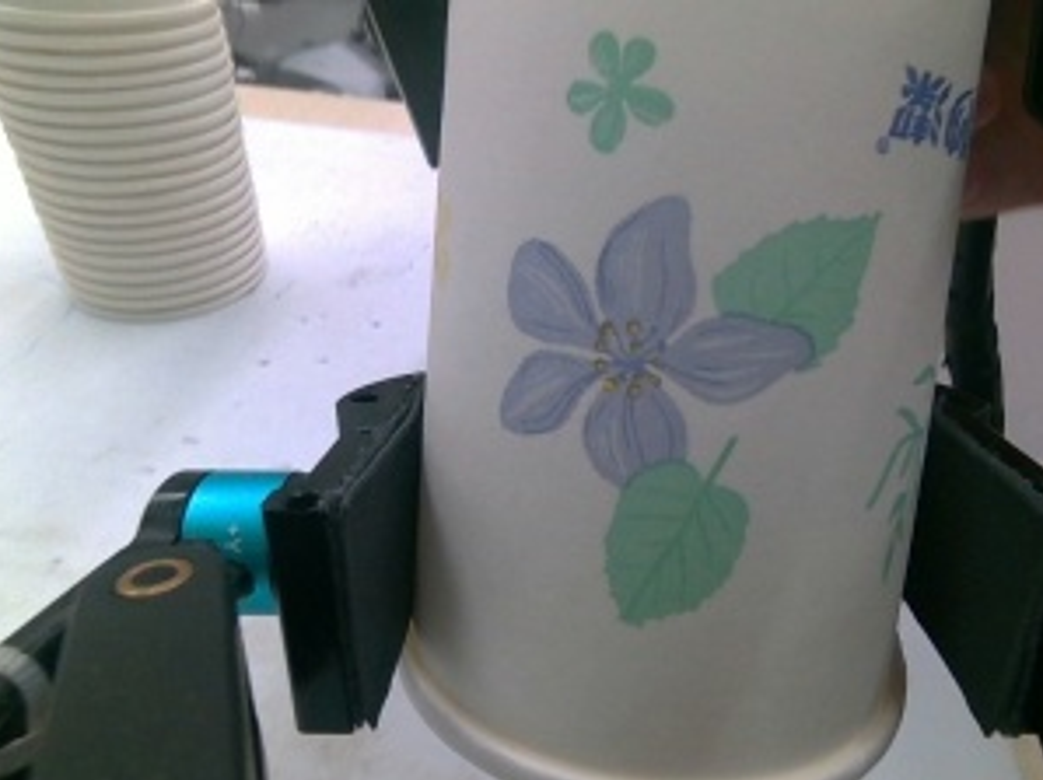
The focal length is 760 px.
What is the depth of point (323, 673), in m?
0.08
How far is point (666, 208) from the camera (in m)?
0.07
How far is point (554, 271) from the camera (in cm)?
7.0
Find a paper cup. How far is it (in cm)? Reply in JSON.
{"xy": [705, 148], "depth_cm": 6.5}
